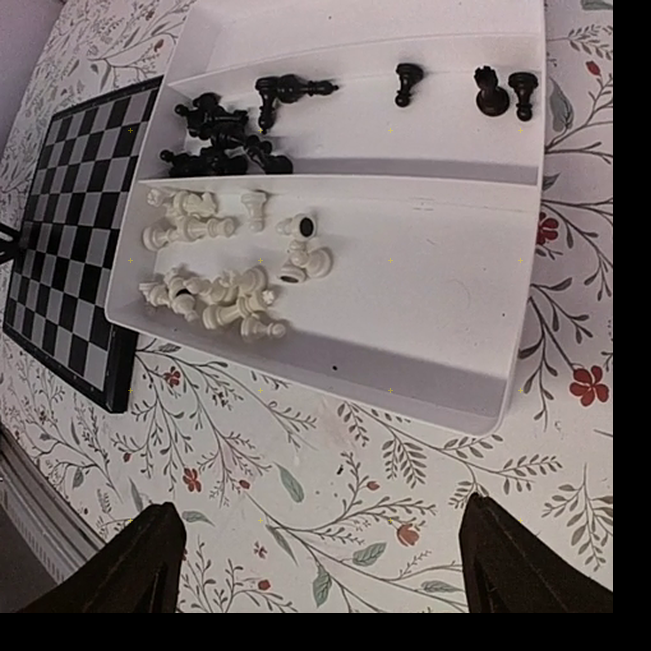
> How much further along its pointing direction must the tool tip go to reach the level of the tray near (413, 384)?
10.8 cm
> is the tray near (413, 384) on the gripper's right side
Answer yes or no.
yes
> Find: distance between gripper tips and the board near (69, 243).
37.7 cm
